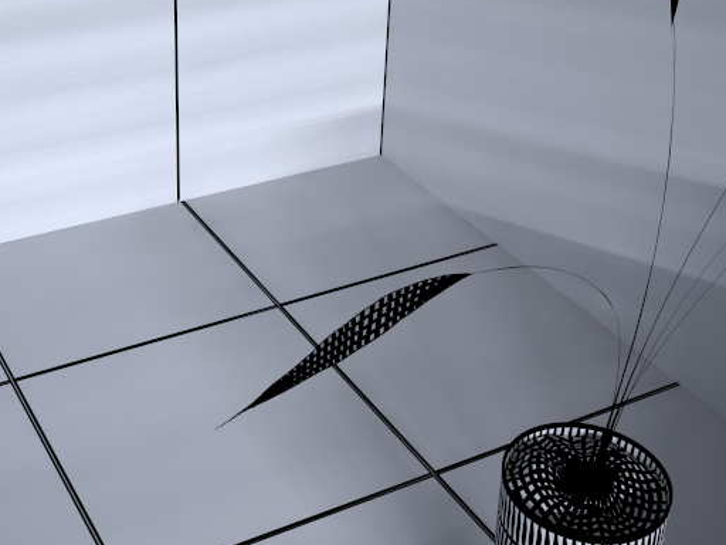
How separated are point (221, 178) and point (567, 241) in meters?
0.91

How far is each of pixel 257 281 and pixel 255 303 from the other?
0.09 metres

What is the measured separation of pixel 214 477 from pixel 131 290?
2.10 feet

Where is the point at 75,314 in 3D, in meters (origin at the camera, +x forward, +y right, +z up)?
(2.72, -0.62, -0.09)

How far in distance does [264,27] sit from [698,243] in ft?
3.87

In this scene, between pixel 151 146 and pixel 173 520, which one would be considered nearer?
pixel 173 520

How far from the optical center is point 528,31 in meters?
2.75

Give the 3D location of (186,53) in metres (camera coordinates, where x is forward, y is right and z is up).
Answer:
(2.95, -0.42, 0.52)

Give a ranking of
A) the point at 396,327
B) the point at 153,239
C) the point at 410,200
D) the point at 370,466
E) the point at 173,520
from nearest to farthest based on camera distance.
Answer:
the point at 173,520 < the point at 370,466 < the point at 396,327 < the point at 153,239 < the point at 410,200

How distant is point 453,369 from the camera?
8.63 ft

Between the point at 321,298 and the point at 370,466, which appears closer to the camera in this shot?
the point at 370,466

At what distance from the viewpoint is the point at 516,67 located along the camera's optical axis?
2816mm

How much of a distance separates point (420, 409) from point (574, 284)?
0.54m

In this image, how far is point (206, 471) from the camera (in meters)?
2.33

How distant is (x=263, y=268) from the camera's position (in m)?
2.91

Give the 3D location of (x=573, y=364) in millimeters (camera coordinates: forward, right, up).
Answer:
(2672, 431, -183)

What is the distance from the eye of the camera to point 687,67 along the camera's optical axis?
2373mm

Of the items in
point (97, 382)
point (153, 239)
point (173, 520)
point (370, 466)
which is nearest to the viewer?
point (173, 520)

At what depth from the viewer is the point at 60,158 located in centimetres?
292

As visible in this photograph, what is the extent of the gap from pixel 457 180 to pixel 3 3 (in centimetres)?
119

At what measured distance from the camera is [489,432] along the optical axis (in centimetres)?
247

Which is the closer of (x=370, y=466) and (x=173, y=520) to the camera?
(x=173, y=520)

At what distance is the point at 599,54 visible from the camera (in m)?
2.57
